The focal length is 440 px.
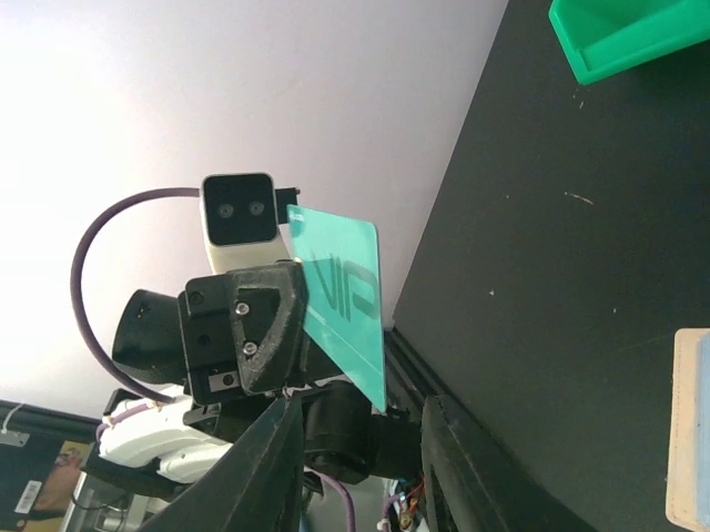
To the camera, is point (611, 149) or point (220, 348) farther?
point (611, 149)

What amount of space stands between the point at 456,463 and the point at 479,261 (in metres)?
0.46

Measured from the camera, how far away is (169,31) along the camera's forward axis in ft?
2.07

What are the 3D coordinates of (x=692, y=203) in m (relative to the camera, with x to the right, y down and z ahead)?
(0.218, -0.041, 0.274)

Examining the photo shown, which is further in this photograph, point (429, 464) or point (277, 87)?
point (277, 87)

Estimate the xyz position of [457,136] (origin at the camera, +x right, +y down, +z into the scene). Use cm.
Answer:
(18.3, -22.3, 74.1)

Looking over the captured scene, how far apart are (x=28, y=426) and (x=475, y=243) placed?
73.2 centimetres

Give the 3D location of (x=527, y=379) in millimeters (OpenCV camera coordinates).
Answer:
(150, 95, 367)

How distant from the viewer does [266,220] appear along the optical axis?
26.1 centimetres

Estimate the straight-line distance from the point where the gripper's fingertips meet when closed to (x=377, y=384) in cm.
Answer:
2.4

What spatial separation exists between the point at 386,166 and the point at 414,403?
0.39 metres

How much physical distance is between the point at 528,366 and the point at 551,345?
3.1 centimetres

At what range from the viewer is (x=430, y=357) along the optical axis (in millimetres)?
547

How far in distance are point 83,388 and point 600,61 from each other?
32.10 inches

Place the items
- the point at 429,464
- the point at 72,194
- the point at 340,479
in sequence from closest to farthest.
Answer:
the point at 429,464 < the point at 340,479 < the point at 72,194

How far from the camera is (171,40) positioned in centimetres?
63.4

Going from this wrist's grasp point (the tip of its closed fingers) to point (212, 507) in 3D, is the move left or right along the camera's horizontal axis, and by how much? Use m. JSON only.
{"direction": "left", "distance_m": 0.020}

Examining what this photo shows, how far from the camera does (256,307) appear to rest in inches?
8.74

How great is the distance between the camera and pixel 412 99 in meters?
0.72

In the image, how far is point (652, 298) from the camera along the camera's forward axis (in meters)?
0.28

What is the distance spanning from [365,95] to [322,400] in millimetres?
494

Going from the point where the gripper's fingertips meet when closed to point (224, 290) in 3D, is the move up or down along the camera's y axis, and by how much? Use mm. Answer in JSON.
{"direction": "up", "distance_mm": 20}

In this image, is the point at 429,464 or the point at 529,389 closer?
the point at 429,464

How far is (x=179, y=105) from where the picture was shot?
65.3 centimetres

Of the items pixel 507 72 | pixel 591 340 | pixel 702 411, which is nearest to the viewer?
pixel 702 411

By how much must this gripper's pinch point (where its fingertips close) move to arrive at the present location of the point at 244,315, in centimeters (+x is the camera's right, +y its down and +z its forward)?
(-5.7, -0.9, 12.7)

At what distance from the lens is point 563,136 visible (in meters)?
0.42
